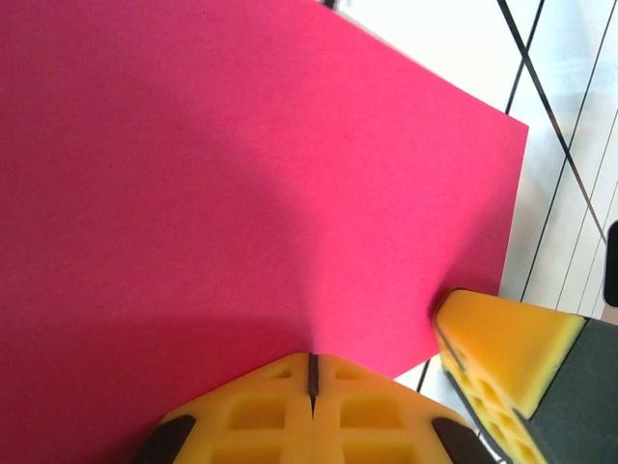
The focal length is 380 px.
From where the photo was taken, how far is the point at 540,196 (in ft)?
0.66

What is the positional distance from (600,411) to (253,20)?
5.38 inches

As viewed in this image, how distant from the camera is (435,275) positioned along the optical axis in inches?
5.23

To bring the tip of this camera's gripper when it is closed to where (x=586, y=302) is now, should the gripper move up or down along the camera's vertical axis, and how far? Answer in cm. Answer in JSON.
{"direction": "down", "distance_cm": 3.6}

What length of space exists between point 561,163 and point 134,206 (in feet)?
0.78

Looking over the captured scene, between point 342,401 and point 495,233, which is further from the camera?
point 495,233

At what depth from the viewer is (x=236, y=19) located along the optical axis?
0.06 meters

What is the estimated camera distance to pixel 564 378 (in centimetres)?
11.1

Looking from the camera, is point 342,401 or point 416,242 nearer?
point 342,401

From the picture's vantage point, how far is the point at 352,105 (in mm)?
86

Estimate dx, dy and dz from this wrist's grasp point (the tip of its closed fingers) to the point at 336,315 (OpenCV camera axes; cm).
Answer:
(0.6, -1.3, 0.4)

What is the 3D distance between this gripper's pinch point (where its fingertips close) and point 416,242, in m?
0.05

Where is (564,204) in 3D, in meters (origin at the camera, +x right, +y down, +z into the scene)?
(0.163, -0.019, 0.240)

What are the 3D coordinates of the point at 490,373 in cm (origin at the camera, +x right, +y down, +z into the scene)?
(5.6, 4.3, 11.6)

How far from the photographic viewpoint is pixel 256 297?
0.08 m

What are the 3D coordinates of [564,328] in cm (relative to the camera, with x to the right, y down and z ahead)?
(7.7, 2.8, 11.3)

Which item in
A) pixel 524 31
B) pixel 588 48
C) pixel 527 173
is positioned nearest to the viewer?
pixel 524 31

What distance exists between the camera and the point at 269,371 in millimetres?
81

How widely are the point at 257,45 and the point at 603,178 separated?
1.154 ft

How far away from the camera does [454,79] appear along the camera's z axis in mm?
116

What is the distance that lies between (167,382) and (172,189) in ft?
0.11

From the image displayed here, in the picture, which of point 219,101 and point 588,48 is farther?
point 588,48

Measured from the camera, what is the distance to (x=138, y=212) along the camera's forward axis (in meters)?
0.06

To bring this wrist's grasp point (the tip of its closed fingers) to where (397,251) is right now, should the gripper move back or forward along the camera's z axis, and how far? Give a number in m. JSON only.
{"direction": "forward", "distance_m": 0.019}

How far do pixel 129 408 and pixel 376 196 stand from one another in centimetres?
7.1

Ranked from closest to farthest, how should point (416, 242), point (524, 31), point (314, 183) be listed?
point (314, 183), point (416, 242), point (524, 31)
